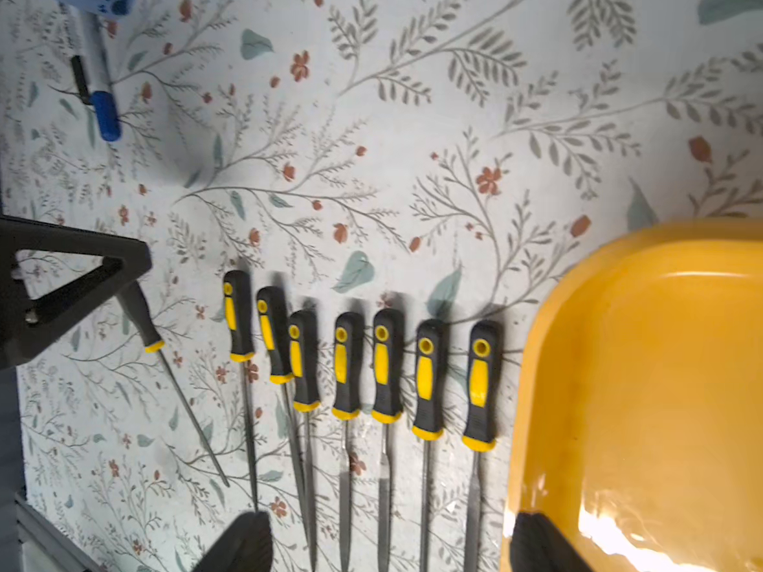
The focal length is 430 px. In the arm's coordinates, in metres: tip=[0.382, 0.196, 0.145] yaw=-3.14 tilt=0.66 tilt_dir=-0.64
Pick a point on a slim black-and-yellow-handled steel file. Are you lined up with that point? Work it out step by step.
Slim black-and-yellow-handled steel file: at (485, 334)
Going straight down, the gripper lands at: (503, 425)
Offset right in the picture: about -0.027 m
Offset up in the picture: about 0.020 m
Picture right, in the arm's axes = (cos(yaw), sin(yaw)) = (cos(-3.14), sin(-3.14)) = (-1.000, -0.002)
Picture up, in the arm's axes = (-sin(yaw), cos(yaw)) = (0.002, -1.000)
Move = offset right * picture right + offset up * picture up = -0.027 * (-1.000, -0.002) + 0.020 * (0.002, -1.000) = (0.027, -0.020) m
New position = tip + move = (0.382, 0.196) + (0.027, -0.020) = (0.409, 0.176) m
Length of the move = sqrt(0.027^2 + (-0.020)^2) = 0.034 m
Lined up (within 0.02 m)? 0.034 >= 0.02, so no
